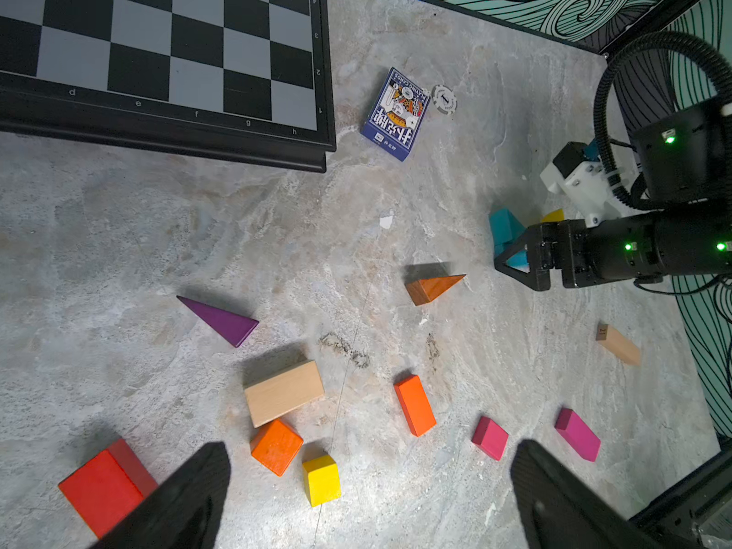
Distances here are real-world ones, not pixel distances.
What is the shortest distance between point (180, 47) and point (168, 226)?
138 millimetres

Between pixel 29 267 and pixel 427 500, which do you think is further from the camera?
pixel 427 500

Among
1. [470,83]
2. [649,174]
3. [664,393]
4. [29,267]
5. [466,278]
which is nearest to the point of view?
[29,267]

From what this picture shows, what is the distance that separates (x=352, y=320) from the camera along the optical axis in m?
0.308

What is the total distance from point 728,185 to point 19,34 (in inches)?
19.86

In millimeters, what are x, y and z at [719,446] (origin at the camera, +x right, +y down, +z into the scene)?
(617, 280, 526)

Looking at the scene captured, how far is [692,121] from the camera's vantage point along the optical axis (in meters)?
0.221

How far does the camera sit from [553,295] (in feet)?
1.384

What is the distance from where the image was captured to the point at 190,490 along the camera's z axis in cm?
7.5

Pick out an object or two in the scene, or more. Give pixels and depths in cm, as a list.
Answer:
- yellow cube (320, 478): 24.5 cm
- brown wedge (433, 288): 31.6 cm
- purple wedge (222, 320): 23.8 cm
- pink block (490, 437): 32.7 cm
- beige cuboid (284, 392): 24.4 cm
- playing-card box (393, 114): 35.2 cm

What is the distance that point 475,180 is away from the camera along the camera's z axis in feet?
1.335

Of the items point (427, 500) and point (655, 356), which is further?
point (655, 356)

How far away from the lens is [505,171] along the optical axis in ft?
1.420

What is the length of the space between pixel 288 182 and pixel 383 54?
0.699 feet

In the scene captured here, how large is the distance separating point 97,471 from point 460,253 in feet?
1.200

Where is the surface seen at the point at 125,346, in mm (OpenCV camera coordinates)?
(-184, 52, 236)

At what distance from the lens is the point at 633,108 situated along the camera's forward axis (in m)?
0.607

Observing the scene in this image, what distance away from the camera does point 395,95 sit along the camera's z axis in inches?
14.10
